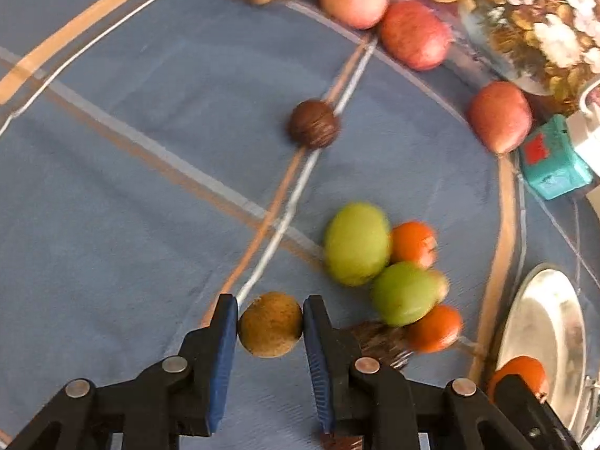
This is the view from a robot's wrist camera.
> Image question: is the small round brown fruit near (314, 126) up or down from the tangerine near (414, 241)?
1. down
2. up
2.
> in this photo, which way does the tangerine have to slide to end up at the small round brown fruit near (314, 126): right or left?
1. right
2. left
2.
> Is the small round brown fruit near (314, 126) narrow enough to fit in the gripper, which opens to 0.06 m?
1. Yes
2. No
1.
